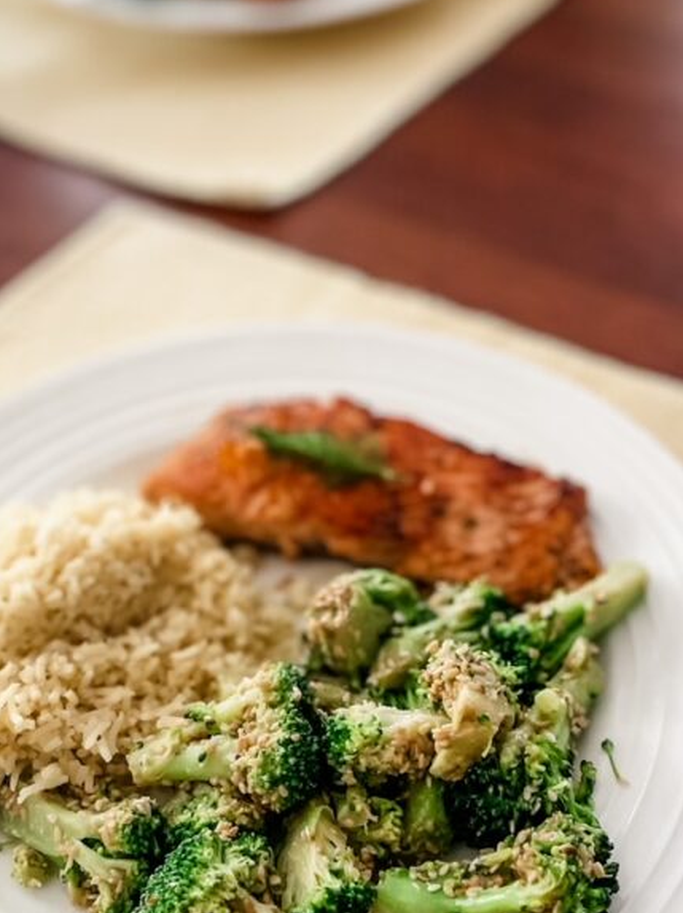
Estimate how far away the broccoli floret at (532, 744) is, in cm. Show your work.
Opposite edges: (602, 667), (456, 837)
True size ≈ 5.6 cm
Size in the image = √((602 − 456)² + (837 − 667)²) = 224 px
Focal length ≈ 1160 px
Distance = focal length × true size ÷ size in the image = 1160 × 5.6 ÷ 224 = 29.0 cm
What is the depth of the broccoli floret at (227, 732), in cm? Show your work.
Opposite edges: (127, 760), (325, 760)
True size ≈ 5.1 cm
Size in the image = 325 − 127 = 198 px
Distance = focal length × true size ÷ size in the image = 1160 × 5.1 ÷ 198 = 29.9 cm
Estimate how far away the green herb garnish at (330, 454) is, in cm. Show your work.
Opposite edges: (261, 445), (389, 467)
True size ≈ 4.2 cm
Size in the image = √((389 − 261)² + (467 − 445)²) = 130 px
Distance = focal length × true size ÷ size in the image = 1160 × 4.2 ÷ 130 = 37.5 cm
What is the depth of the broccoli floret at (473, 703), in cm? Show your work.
Opposite edges: (445, 640), (460, 778)
True size ≈ 3.5 cm
Size in the image = √((460 − 445)² + (778 − 640)²) = 139 px
Distance = focal length × true size ÷ size in the image = 1160 × 3.5 ÷ 139 = 29.2 cm
